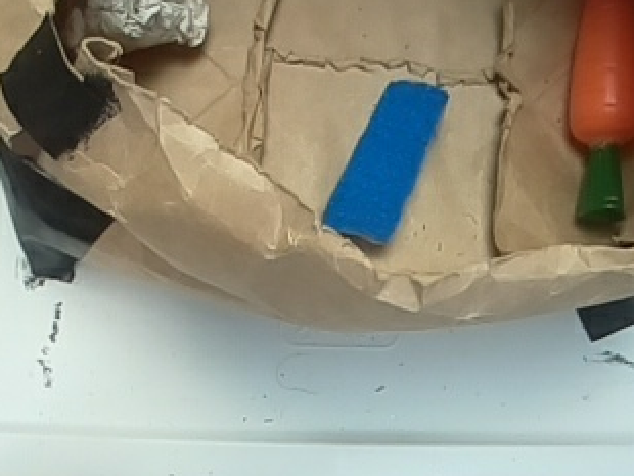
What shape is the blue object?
It is a flat, elongated rectangle.
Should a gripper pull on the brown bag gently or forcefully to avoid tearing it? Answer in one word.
Gently
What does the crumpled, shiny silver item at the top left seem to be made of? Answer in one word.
Foil
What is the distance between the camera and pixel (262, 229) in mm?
165 mm.
